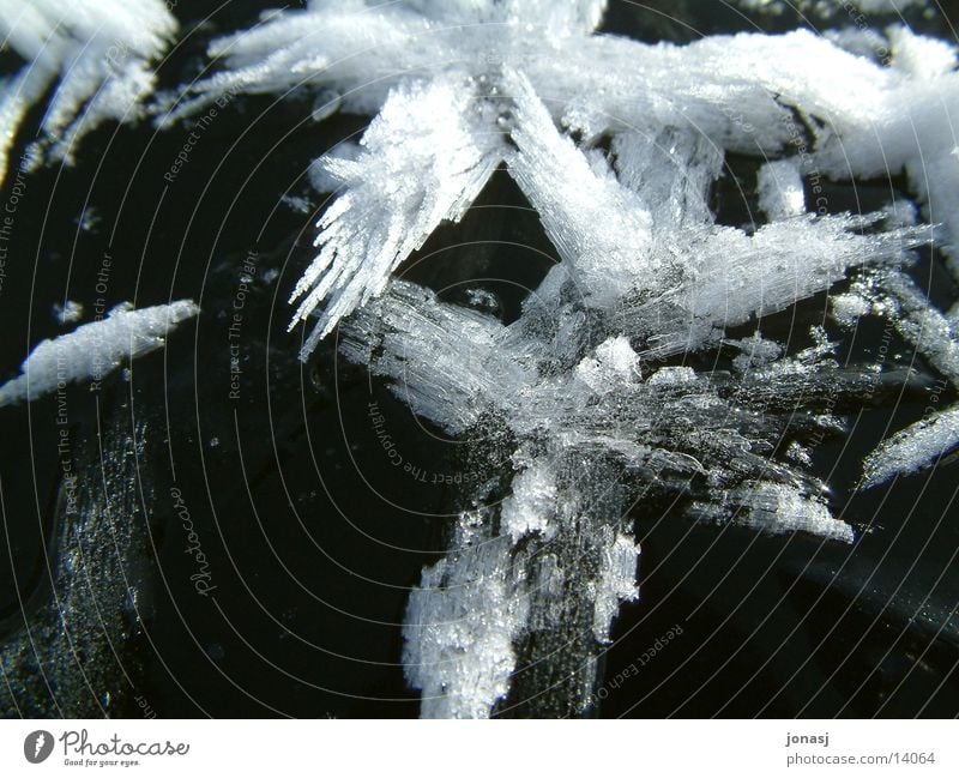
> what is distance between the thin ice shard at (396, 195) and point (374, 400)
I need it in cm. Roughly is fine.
The distance is about 2 centimeters.
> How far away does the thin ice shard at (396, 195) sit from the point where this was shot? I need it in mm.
Somewhere near 76 millimeters.
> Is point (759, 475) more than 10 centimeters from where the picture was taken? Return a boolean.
False
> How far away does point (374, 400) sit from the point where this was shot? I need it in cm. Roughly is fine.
About 7 centimeters from the camera.
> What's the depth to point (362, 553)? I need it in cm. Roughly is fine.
The depth is 7 centimeters.
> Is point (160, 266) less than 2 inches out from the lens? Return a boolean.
False
